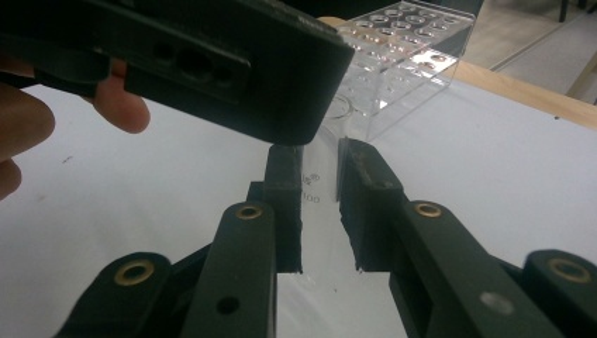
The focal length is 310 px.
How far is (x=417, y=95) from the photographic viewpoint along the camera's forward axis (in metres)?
0.305

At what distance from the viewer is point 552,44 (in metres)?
2.152

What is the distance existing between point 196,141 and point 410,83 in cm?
20.9

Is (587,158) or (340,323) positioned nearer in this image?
(340,323)

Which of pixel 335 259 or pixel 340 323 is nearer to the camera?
pixel 340 323

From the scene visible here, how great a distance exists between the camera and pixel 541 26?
2404 millimetres

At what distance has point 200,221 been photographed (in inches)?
8.06

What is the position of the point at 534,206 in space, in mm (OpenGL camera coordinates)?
(167, -27, -215)

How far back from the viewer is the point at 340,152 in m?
0.088

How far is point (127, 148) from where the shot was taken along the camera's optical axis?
25.7 cm

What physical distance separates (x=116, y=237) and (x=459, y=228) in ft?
0.663

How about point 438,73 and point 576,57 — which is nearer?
point 438,73

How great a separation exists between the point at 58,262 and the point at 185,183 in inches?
3.46

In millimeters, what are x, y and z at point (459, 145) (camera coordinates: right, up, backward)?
(139, 20, -263)

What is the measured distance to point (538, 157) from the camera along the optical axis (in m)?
0.253

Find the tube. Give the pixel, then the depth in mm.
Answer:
(320, 188), 87 mm

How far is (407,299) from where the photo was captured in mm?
71

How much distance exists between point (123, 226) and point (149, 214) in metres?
0.017
